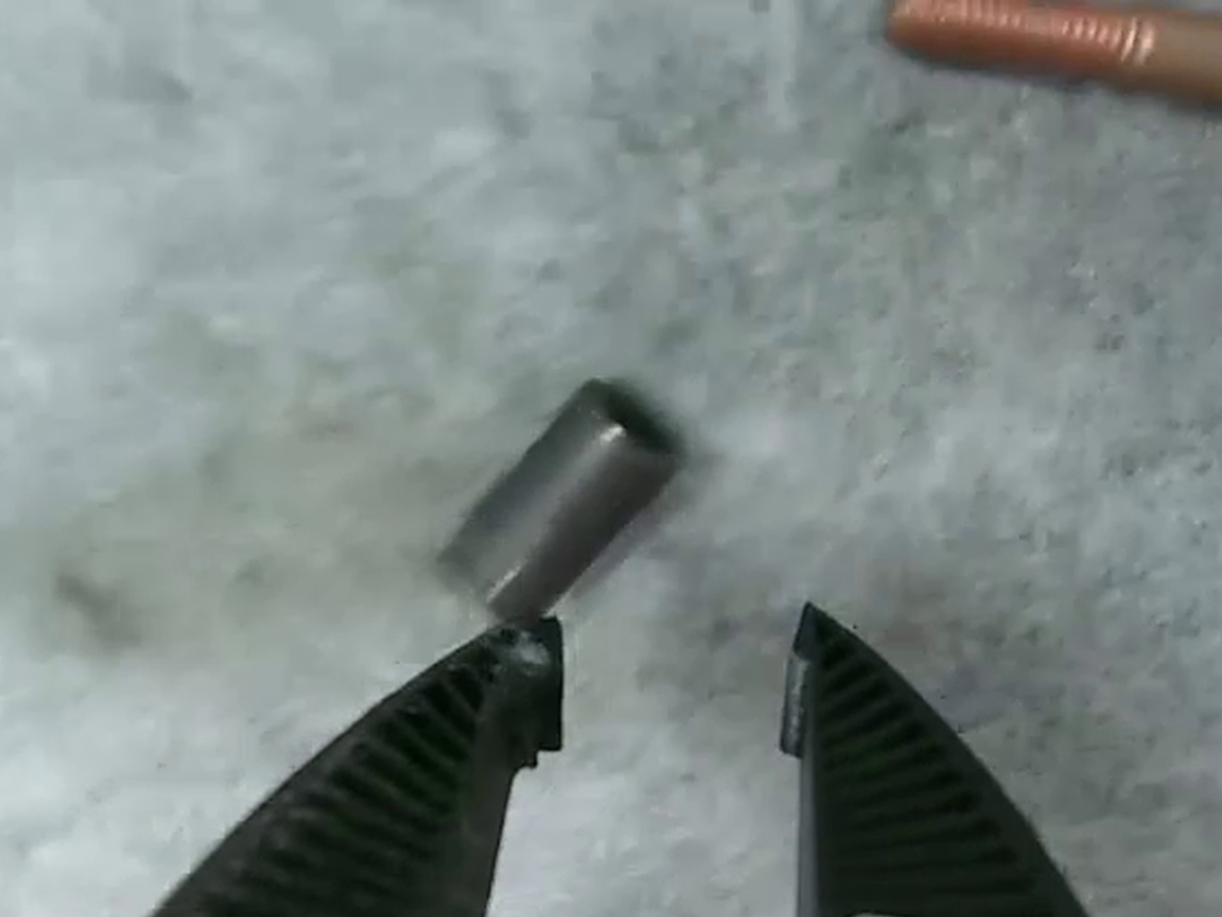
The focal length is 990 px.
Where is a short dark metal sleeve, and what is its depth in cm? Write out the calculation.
Position in the image: (561, 498)
Edges: (484, 600), (654, 409)
Span in the image = sqrt((654 - 484)**2 + (600 - 409)**2) = 256 px
Actual span ~ 4.1 cm
Depth = focal length * actual span / span in the image = 990 * 4.1 / 256 = 15.9 cm
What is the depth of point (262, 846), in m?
0.09
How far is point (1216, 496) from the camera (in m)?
0.16
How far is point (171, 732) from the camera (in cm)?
16.8
